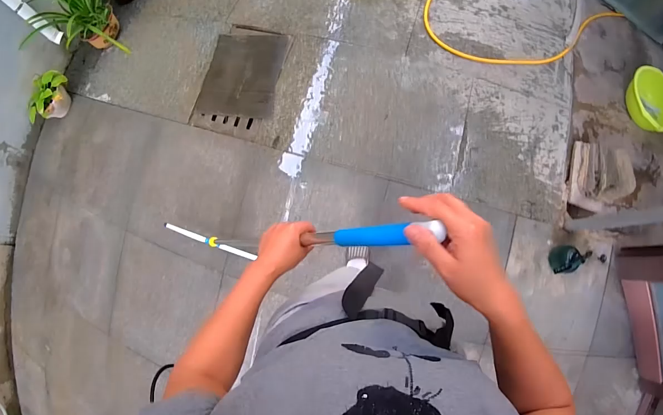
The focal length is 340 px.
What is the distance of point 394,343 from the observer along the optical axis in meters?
0.35

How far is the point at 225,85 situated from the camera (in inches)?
62.16

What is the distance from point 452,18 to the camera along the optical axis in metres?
1.51

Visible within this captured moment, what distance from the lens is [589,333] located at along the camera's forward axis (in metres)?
1.24

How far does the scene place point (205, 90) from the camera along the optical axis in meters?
1.61

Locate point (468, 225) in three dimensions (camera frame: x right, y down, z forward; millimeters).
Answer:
(131, 19, 313)

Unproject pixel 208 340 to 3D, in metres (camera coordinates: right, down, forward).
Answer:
(-0.169, 0.179, 0.419)

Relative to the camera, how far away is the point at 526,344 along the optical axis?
305mm

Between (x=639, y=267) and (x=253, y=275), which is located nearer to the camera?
(x=253, y=275)

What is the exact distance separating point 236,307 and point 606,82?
208.3 cm

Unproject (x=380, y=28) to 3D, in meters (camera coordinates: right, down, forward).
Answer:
(0.230, -0.895, 1.543)

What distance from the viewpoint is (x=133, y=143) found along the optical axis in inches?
61.68

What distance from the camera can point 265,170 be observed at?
59.65 inches

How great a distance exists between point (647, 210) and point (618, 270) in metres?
0.44

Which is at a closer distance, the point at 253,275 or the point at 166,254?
the point at 253,275

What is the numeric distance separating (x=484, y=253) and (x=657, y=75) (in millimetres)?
2115

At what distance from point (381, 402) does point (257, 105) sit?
1.50 meters

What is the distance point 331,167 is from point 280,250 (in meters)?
0.98

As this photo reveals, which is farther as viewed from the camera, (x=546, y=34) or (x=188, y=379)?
(x=546, y=34)

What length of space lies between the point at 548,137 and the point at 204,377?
1679 mm

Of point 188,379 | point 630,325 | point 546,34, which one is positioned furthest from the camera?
point 546,34

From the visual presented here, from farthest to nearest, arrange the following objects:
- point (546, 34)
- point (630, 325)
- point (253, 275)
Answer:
point (546, 34)
point (630, 325)
point (253, 275)

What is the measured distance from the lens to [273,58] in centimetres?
165.5
